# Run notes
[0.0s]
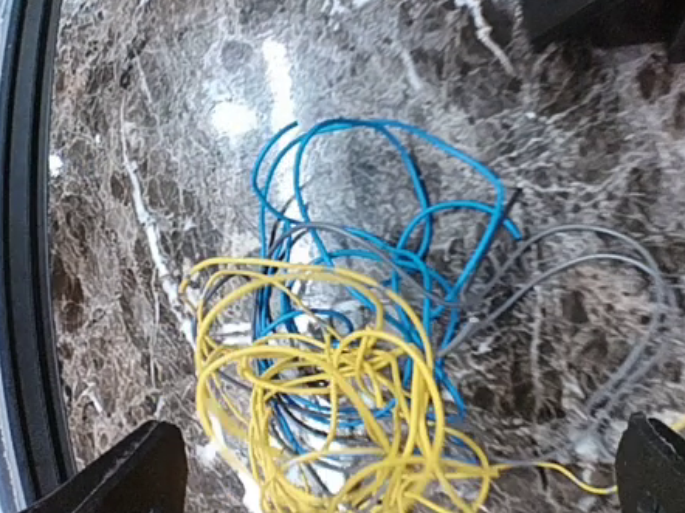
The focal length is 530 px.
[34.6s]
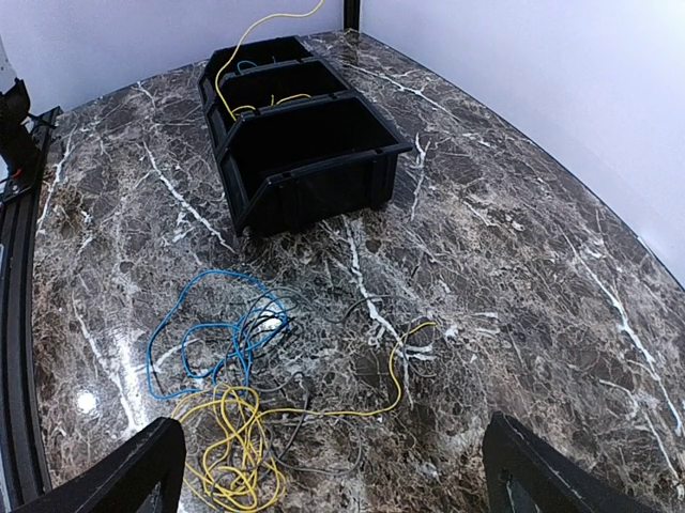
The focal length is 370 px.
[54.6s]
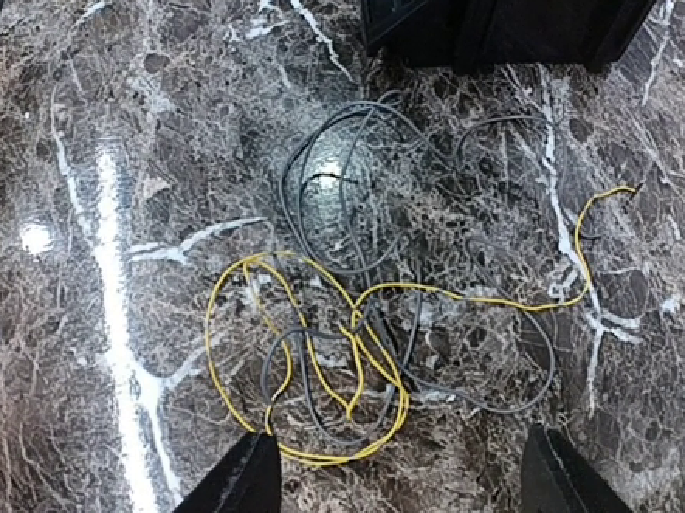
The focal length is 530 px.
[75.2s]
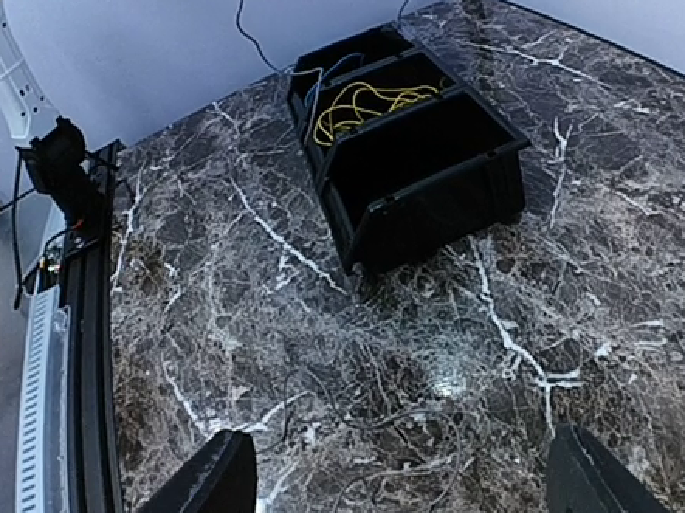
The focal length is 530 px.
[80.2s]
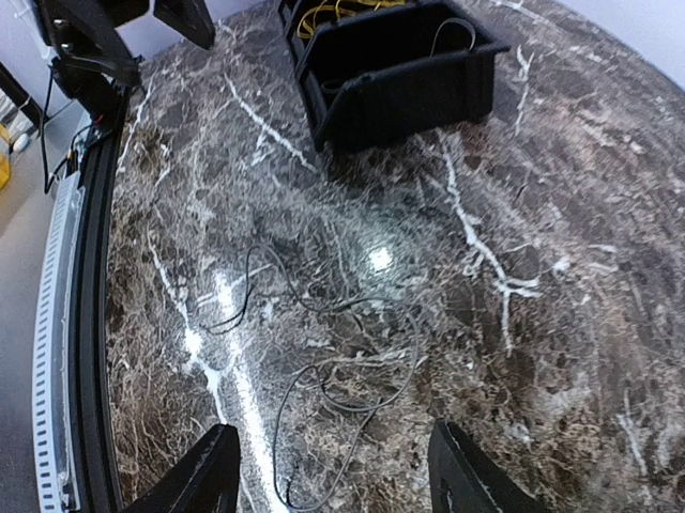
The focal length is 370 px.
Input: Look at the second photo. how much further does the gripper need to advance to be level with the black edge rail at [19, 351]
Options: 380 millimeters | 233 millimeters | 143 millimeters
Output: 143 millimeters
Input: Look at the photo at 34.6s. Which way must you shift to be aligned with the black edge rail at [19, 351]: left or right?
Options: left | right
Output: left
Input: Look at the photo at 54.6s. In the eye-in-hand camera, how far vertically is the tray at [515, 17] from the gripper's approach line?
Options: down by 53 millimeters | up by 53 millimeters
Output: up by 53 millimeters
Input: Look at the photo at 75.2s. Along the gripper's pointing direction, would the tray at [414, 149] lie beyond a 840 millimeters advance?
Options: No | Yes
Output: No
